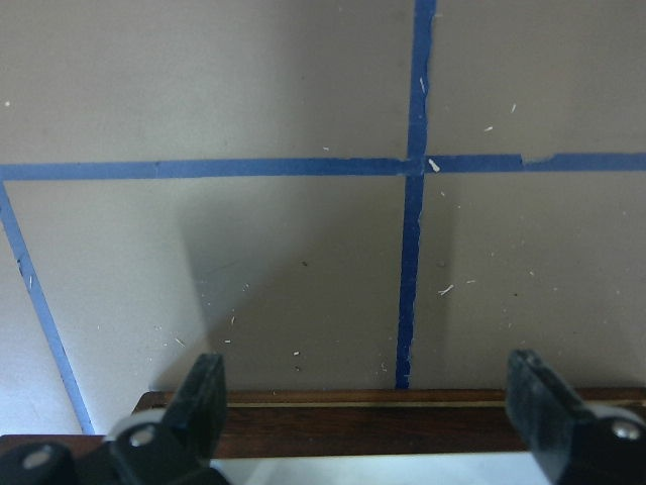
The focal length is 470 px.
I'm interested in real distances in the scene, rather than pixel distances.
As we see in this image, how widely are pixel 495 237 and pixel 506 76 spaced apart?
8.6 centimetres

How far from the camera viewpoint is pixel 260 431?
11.58 inches

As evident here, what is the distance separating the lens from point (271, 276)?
284mm

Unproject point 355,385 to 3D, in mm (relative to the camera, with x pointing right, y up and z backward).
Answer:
(17, -98, -320)

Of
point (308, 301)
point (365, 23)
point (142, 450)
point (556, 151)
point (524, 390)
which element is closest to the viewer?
point (142, 450)

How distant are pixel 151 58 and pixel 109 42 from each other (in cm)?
2.1

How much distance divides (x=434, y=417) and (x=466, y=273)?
0.10 metres

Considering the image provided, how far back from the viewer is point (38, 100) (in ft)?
0.80

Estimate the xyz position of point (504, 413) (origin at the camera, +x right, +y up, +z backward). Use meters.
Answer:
(0.108, -0.108, -0.295)

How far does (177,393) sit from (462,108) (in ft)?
0.61

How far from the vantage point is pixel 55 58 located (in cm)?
23.4

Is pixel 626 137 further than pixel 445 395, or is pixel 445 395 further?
pixel 445 395

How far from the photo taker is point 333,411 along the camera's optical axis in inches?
12.00

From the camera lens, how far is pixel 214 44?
0.23 m

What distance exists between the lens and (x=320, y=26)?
220mm

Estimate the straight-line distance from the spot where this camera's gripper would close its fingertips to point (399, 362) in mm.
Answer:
158

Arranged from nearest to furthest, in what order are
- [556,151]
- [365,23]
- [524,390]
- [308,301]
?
1. [524,390]
2. [365,23]
3. [556,151]
4. [308,301]

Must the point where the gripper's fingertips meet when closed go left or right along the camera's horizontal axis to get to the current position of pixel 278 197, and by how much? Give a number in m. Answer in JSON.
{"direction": "left", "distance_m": 0.041}

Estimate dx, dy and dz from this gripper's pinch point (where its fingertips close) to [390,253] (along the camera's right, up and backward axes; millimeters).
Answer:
(22, 32, -113)

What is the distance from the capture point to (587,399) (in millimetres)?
300

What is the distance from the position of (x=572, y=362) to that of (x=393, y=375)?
0.375 feet

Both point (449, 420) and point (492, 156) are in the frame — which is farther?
point (449, 420)

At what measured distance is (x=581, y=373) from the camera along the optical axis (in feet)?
1.00

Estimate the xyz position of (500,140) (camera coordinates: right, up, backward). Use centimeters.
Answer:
(8.5, 5.1, -23.9)

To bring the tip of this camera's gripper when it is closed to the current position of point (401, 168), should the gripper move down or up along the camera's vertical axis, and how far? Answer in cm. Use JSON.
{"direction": "up", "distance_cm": 7.7}

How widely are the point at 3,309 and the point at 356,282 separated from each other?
23.3 centimetres
